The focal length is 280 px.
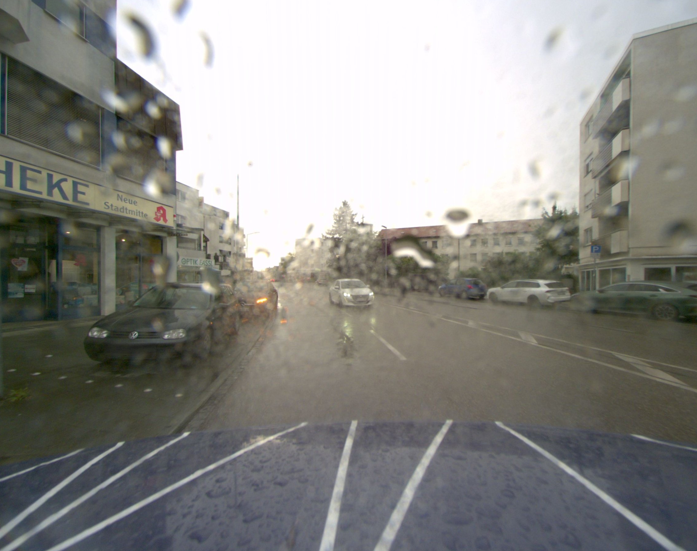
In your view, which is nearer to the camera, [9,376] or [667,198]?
[9,376]

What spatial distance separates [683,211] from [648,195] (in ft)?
5.37

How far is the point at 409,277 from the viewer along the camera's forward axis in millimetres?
36571

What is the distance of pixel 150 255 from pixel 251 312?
5436mm

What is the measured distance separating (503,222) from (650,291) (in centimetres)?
4523

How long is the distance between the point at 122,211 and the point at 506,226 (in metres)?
53.0

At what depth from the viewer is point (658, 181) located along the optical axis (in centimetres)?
1418

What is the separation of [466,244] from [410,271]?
2020 centimetres

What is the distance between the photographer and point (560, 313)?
37.7 ft

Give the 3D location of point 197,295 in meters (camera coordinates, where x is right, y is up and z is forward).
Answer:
(-3.27, -0.44, 6.19)

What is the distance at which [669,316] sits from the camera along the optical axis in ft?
31.6

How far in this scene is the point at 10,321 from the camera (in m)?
8.25

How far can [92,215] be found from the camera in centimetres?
916

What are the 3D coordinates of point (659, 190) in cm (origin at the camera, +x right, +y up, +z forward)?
(1615, 439, 1412)

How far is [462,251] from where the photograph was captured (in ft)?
166

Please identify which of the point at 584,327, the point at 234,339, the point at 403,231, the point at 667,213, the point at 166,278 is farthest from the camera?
the point at 403,231

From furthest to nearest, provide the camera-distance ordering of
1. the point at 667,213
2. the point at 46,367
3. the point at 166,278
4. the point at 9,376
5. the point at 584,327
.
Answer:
the point at 667,213
the point at 166,278
the point at 584,327
the point at 46,367
the point at 9,376

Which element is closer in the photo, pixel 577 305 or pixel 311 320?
pixel 311 320

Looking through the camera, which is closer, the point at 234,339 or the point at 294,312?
the point at 234,339

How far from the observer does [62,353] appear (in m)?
5.95

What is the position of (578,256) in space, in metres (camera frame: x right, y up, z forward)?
(23.49, 1.89, 27.96)

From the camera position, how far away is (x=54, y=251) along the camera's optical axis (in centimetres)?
847

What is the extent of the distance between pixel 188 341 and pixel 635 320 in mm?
13582
